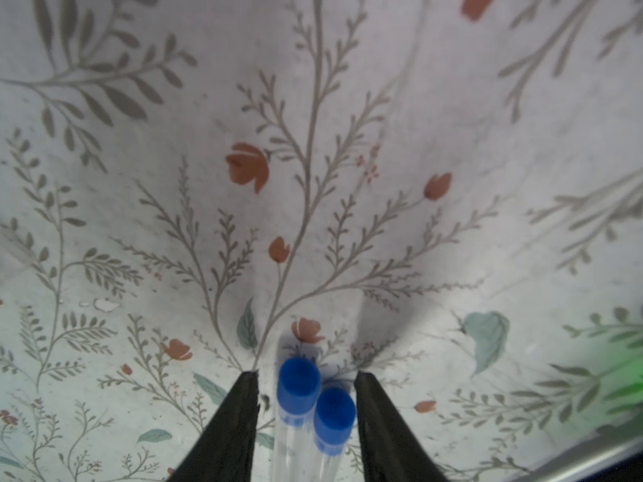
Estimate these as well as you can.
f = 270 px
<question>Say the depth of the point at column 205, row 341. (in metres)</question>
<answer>0.105</answer>
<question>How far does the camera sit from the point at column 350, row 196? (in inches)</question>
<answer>2.9</answer>
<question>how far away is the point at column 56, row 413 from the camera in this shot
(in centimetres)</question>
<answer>14.3</answer>
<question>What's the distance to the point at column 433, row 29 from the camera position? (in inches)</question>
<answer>2.2</answer>
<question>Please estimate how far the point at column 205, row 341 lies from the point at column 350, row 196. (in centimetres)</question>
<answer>7.8</answer>
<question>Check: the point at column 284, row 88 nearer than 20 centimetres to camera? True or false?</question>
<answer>True.</answer>
